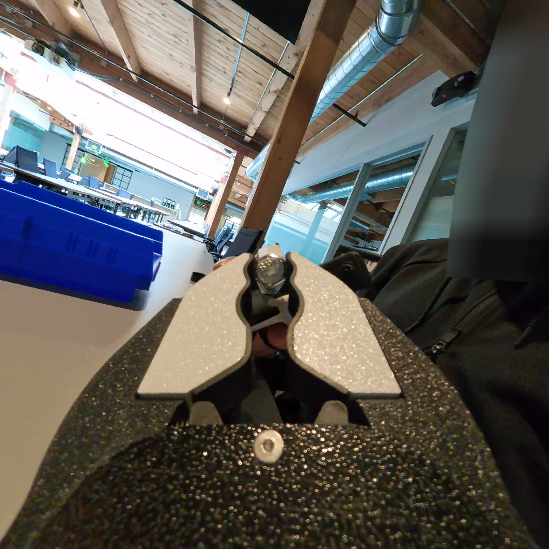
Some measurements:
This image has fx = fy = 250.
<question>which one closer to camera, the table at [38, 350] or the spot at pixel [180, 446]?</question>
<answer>spot at pixel [180, 446]</answer>
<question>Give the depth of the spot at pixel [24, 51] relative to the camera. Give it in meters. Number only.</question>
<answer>4.49</answer>
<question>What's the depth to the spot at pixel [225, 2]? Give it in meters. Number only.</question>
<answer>2.88</answer>
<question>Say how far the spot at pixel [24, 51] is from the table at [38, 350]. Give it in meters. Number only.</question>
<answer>7.31</answer>
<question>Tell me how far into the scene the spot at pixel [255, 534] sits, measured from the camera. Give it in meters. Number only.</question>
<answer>0.04</answer>
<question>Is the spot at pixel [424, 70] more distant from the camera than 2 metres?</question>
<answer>yes</answer>
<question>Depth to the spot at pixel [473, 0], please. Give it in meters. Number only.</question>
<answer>1.86</answer>
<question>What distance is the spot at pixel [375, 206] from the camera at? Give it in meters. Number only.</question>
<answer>4.89</answer>
